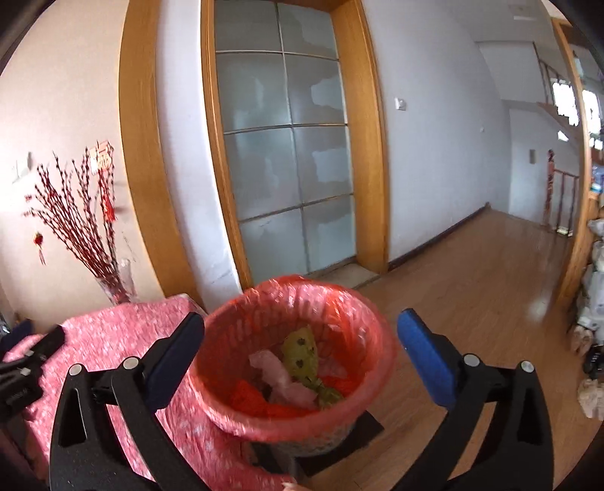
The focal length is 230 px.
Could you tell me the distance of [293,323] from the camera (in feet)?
1.433

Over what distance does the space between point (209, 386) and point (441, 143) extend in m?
2.212

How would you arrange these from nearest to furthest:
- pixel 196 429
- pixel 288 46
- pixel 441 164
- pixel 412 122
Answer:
pixel 196 429
pixel 288 46
pixel 412 122
pixel 441 164

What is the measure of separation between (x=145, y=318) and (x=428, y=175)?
6.497ft

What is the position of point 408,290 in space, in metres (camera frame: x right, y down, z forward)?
(0.732, 0.303, 1.455)

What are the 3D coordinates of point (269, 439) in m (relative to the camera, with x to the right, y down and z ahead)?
(-0.031, 0.190, 0.168)

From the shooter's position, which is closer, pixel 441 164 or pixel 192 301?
pixel 192 301

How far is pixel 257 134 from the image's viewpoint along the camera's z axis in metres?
1.206

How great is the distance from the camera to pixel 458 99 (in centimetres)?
165.9

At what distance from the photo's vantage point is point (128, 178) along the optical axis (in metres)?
0.685

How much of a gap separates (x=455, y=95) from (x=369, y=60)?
138.0 cm

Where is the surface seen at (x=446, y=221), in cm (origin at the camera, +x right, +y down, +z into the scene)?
(145.5, -24.0, 201.0)

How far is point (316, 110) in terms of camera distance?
1.326 meters

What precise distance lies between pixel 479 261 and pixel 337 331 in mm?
1937

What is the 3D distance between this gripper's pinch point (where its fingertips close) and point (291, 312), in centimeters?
31.1

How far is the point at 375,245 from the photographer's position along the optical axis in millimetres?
1609

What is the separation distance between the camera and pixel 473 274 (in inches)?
57.95

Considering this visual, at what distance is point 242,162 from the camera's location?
1.219 metres

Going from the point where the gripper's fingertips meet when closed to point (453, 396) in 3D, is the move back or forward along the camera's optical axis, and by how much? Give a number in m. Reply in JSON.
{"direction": "back", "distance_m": 0.076}

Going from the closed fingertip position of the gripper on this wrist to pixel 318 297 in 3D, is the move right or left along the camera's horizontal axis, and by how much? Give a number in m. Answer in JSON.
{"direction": "right", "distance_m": 0.030}

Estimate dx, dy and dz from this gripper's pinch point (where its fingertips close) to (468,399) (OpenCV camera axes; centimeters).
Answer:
(4.9, 0.9, -8.5)

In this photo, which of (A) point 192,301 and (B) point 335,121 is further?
(B) point 335,121

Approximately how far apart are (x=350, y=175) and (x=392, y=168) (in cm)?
31.8

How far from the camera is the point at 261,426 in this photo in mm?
174

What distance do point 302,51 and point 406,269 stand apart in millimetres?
1743

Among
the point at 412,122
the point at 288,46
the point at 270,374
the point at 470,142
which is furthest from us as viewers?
the point at 470,142

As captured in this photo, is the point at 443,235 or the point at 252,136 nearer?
the point at 252,136
